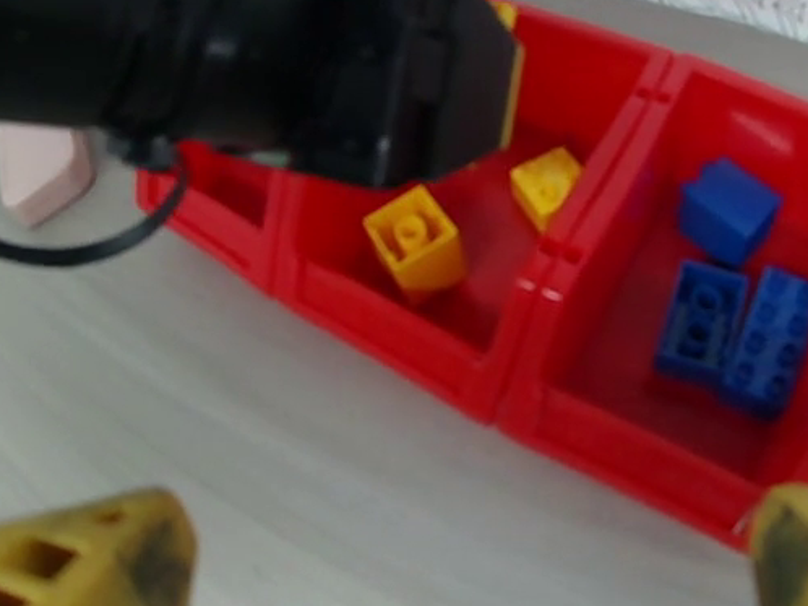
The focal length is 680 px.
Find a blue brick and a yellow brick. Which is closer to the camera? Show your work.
Blue brick: at (761, 372), depth ≈ 26.3 cm
Yellow brick: at (545, 181), depth ≈ 33.7 cm
Depths: 26.3 < 33.7
Closer to the camera: blue brick
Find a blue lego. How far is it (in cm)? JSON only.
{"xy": [730, 208], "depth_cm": 29.8}
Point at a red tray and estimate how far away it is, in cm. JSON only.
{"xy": [541, 345], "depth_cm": 24.0}
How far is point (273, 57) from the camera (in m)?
0.153
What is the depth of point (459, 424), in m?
0.290
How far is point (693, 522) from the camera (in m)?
0.222
